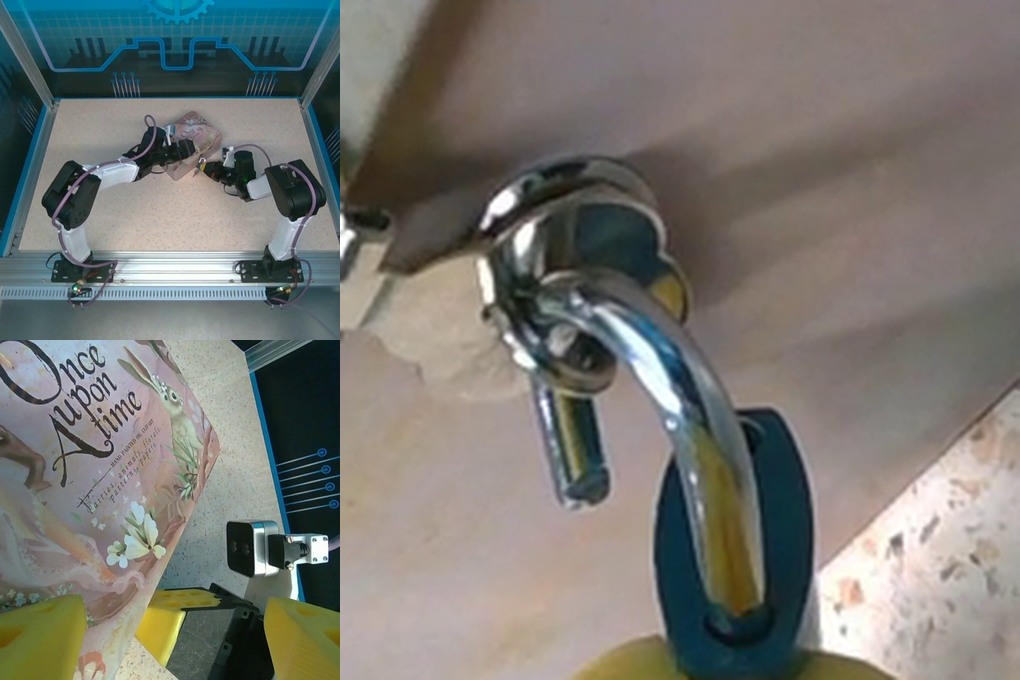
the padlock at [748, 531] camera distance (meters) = 0.086
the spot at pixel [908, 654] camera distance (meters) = 0.135
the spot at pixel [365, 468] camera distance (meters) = 0.104
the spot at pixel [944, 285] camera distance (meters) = 0.106
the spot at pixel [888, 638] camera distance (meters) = 0.138
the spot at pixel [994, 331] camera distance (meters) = 0.116
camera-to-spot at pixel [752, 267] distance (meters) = 0.096
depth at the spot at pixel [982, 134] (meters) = 0.091
